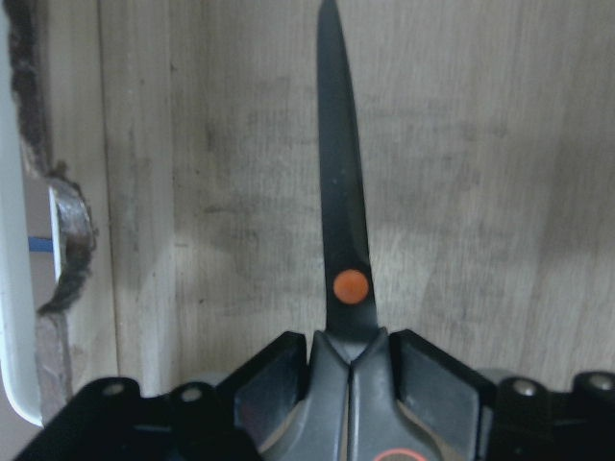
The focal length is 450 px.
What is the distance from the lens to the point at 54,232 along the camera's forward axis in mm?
145

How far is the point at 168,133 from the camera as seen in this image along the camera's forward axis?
0.182m

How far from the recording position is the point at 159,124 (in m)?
0.173

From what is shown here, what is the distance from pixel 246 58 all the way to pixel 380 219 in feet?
0.279

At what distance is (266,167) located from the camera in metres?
0.187

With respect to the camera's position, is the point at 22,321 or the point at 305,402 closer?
the point at 305,402

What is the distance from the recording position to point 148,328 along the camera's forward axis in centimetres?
17.2

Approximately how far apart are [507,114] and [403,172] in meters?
0.047

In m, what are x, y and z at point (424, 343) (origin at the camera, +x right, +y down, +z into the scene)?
(0.031, 0.033, 0.128)

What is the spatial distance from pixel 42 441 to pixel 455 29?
182 millimetres

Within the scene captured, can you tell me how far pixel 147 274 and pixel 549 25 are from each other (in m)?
0.181

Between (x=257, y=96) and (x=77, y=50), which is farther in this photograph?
(x=257, y=96)

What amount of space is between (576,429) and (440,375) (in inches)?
1.24

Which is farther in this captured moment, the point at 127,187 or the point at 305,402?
the point at 127,187

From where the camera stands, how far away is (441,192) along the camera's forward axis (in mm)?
187

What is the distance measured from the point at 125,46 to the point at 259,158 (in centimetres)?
6.4

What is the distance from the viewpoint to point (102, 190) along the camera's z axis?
14.7 cm

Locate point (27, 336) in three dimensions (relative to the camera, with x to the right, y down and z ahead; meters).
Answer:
(-0.111, 0.041, 0.172)

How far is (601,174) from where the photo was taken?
18.3cm

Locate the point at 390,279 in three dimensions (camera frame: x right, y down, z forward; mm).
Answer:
(33, 22, 195)

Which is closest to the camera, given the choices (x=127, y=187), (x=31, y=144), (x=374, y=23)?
(x=31, y=144)

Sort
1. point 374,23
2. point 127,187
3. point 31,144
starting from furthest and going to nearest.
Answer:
point 374,23
point 127,187
point 31,144

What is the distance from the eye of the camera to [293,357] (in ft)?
0.424
